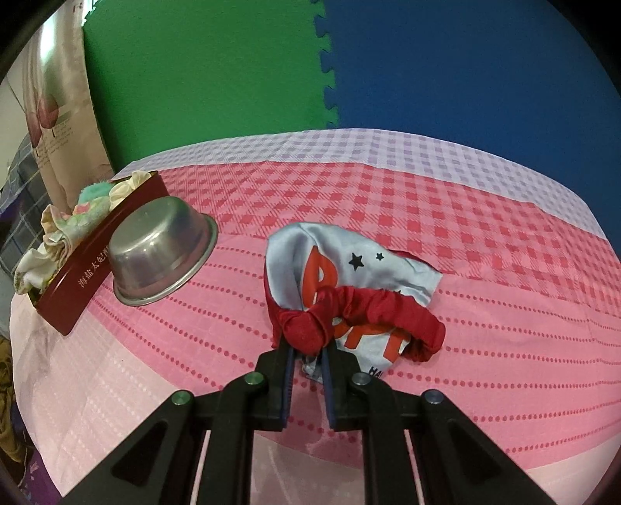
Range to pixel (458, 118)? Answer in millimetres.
284 mm
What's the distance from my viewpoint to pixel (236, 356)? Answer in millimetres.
131 mm
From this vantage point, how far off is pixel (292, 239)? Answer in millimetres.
113 mm
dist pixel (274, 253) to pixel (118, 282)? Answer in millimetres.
167 mm
